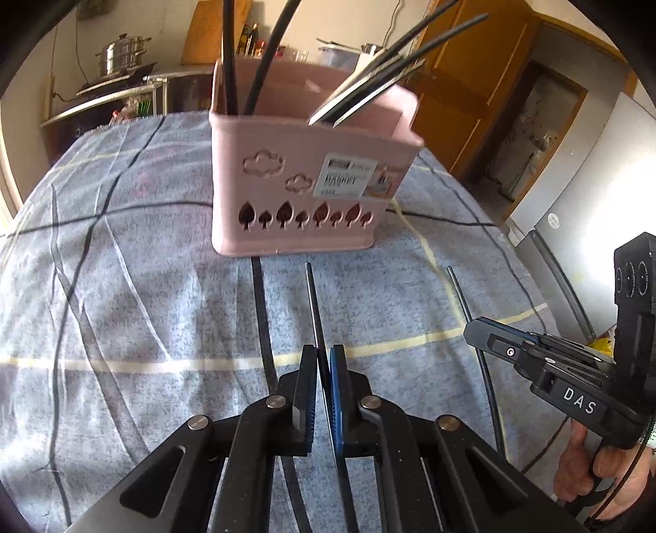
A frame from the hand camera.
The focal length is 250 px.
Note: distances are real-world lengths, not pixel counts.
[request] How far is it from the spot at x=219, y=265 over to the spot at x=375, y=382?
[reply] approx 139 mm
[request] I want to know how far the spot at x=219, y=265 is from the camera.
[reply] It's 176 mm away.
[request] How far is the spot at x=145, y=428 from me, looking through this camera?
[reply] The spot at x=145, y=428 sits about 100 mm away.
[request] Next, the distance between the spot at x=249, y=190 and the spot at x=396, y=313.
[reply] Somewhere around 141 mm.
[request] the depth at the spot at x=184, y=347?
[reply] 136 mm or so.
